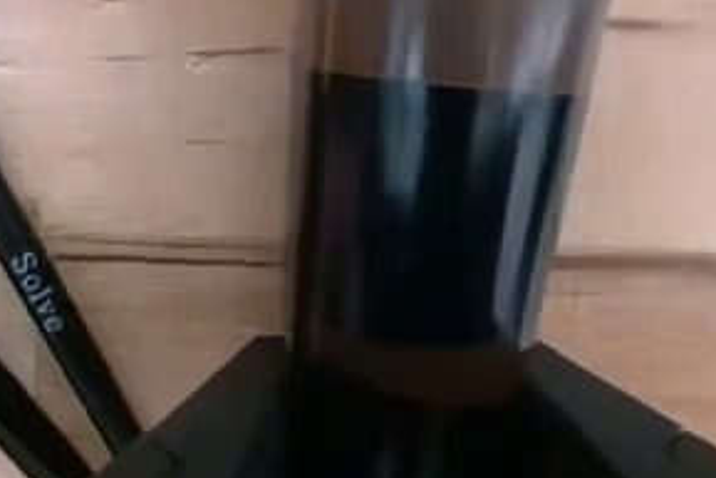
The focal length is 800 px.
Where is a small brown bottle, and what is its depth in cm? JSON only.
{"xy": [449, 8], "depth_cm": 7.1}
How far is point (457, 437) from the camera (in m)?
0.083
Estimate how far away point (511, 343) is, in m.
0.083
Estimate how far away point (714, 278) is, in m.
0.122
